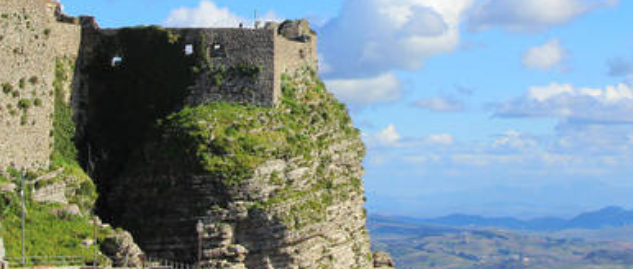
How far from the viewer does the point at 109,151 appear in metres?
73.1

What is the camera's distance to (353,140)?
77585mm

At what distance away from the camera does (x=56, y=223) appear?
64.5 meters

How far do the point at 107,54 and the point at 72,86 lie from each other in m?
2.88

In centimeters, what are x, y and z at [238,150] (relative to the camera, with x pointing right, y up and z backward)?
(-404, -80, -6646)

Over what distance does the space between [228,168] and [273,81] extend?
7.47 metres

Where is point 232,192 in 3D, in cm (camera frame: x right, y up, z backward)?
(-429, -294, -6532)

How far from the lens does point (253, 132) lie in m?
68.3

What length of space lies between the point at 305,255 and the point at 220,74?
11641mm

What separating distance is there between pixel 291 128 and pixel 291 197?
495 centimetres

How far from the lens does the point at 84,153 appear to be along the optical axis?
72623 millimetres

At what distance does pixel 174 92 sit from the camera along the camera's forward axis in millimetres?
72426

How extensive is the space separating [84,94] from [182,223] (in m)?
12.2

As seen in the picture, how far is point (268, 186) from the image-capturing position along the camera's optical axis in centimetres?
6638

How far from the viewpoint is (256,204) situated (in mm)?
65631

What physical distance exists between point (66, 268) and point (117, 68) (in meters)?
16.7

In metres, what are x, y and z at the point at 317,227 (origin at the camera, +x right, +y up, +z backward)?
(0.04, -4.91, -68.24)

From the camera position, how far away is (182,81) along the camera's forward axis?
237ft
